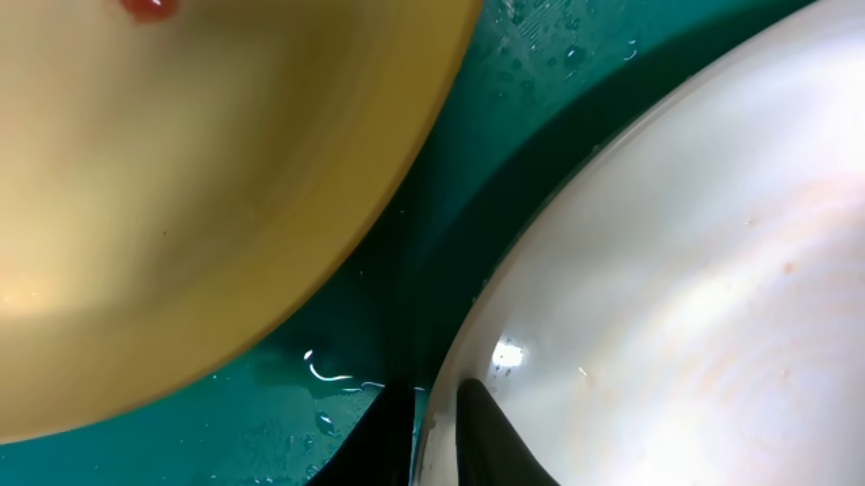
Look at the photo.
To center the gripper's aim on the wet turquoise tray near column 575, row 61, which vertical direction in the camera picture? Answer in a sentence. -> In the wrist camera frame, the gripper points at the wet turquoise tray by going up.
